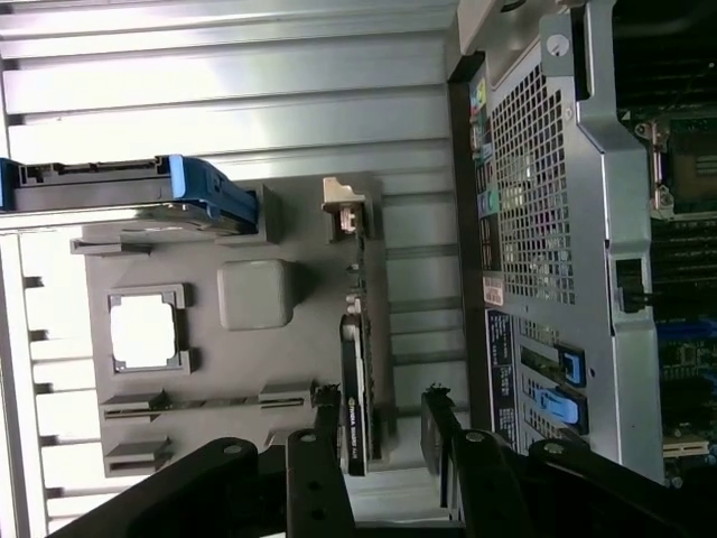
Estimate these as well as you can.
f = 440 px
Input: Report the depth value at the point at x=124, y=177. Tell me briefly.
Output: 6.8 inches, roughly.
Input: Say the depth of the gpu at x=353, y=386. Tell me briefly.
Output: Approximately 9.9 inches.
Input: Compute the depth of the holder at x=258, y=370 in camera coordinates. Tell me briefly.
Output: Somewhere near 12.7 inches.
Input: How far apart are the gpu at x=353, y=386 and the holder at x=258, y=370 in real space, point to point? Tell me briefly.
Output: 4.0 inches
